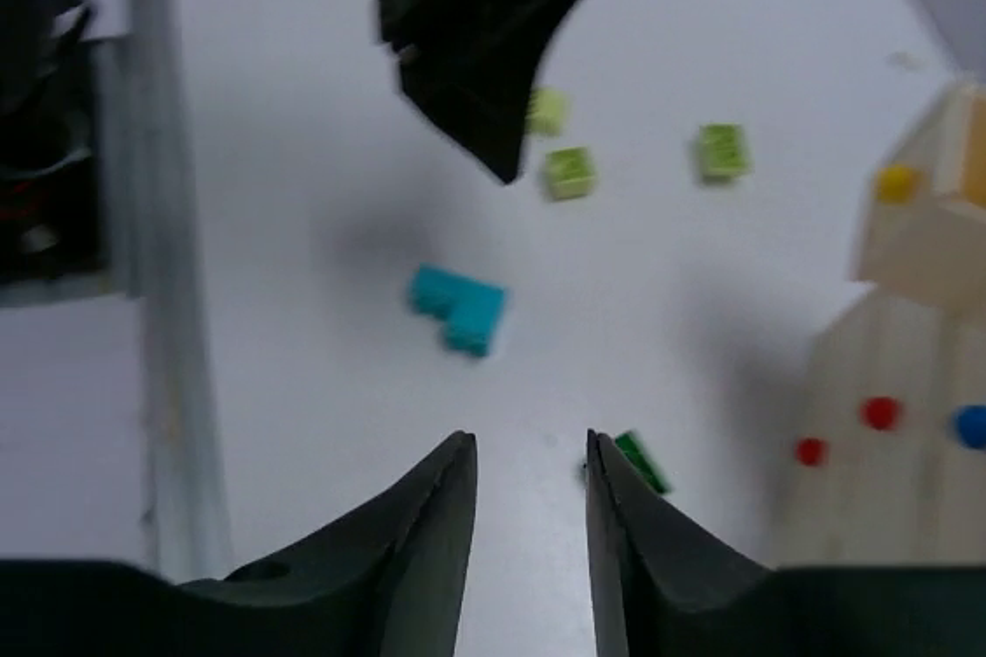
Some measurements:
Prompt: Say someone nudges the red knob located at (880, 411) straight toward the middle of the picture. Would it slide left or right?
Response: Left

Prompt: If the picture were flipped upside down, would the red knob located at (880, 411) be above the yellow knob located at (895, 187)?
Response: Yes

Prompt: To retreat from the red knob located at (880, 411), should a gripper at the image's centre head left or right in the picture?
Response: Left

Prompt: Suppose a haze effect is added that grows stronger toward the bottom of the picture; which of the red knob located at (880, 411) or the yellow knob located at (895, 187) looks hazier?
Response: The red knob

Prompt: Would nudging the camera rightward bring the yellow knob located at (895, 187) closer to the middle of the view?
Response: Yes

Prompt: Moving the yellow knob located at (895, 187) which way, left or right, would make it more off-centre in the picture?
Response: Right

